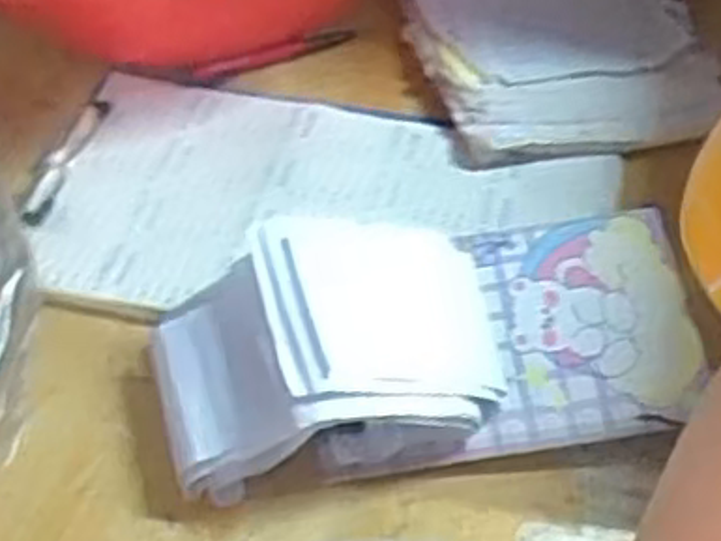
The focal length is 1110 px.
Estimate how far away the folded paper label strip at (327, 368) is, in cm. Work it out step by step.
Endpoints: (156, 386), (485, 294)
Actual size ≈ 18.0 cm
Apparent size = √((485 - 156)² + (386 - 294)²) = 342 px
Depth = focal length × actual size / apparent size = 1110 × 18.0 / 342 = 58.4 cm
